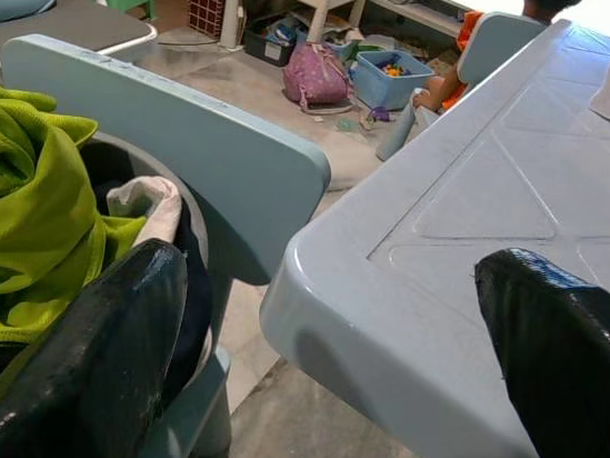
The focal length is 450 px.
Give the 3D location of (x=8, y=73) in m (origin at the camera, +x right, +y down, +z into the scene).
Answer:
(-0.324, -0.170, 0.480)

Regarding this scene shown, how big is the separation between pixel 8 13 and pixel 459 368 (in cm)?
118.5

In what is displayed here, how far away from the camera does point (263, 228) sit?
46.4 centimetres

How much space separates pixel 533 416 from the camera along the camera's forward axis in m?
0.08

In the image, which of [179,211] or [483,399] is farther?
[179,211]

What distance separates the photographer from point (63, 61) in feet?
1.48

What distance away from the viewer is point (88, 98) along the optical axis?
1.507ft

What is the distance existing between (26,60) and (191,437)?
0.48 m

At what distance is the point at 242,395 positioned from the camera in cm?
91.2

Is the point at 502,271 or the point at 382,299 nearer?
the point at 502,271

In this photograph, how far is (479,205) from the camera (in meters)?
0.21

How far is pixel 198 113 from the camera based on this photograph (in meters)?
0.43

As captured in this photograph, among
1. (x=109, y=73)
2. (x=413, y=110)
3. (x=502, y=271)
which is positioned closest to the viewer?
(x=502, y=271)

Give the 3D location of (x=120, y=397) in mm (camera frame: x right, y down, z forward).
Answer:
(-28, 26, 67)

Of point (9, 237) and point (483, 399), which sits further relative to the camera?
point (9, 237)

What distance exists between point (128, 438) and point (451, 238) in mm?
149

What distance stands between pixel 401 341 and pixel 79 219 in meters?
0.28

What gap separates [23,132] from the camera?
29.8 centimetres

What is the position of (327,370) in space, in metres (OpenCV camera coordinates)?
(0.008, 0.051, 0.160)

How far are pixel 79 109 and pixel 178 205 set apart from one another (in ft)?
0.66

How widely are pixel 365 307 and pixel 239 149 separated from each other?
316mm

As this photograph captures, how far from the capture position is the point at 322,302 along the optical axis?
5.85 inches

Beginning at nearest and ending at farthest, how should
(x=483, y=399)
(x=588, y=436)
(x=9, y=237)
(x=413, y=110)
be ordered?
1. (x=588, y=436)
2. (x=483, y=399)
3. (x=9, y=237)
4. (x=413, y=110)
